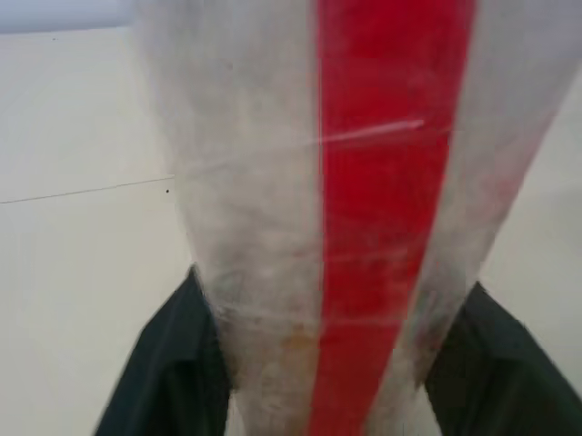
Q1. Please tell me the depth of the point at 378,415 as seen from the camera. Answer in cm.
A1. 6.7cm.

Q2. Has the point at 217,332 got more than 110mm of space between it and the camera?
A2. Nope.

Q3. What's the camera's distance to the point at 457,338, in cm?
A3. 6.7cm.

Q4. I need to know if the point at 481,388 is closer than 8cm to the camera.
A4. Yep.

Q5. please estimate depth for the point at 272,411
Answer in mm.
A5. 69mm.

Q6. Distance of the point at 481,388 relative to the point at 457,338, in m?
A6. 0.009m.

